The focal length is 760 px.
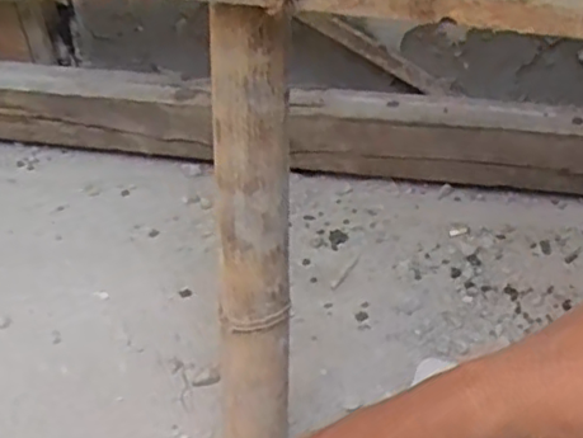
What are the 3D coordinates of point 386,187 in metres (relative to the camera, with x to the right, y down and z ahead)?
(0.156, -0.052, 1.225)

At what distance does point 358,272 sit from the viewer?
1.08m

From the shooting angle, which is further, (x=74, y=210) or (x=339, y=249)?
(x=74, y=210)

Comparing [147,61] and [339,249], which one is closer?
[339,249]

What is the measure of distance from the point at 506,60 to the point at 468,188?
0.24 m

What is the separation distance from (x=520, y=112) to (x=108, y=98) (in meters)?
0.66

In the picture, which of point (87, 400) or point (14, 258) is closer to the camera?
point (87, 400)

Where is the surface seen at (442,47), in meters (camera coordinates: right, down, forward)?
(0.258, -0.293, 1.269)

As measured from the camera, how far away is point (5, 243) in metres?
1.18

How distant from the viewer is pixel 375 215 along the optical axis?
117.5cm

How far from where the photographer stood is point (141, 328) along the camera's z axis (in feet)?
3.37

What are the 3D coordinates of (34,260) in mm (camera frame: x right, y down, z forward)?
(-362, 60, 1144)

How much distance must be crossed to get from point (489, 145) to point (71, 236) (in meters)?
0.65

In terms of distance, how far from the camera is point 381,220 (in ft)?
3.82

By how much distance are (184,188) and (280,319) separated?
2.003 feet

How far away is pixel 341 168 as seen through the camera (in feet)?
4.05

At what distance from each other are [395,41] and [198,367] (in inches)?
25.71

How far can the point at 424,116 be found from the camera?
1151 mm

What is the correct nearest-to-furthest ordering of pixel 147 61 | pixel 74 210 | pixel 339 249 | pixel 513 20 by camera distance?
pixel 513 20 < pixel 339 249 < pixel 74 210 < pixel 147 61

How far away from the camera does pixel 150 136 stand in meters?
1.30

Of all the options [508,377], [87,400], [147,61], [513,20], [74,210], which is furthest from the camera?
[147,61]

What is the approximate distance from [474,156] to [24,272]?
0.68 meters

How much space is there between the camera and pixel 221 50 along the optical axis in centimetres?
60.9
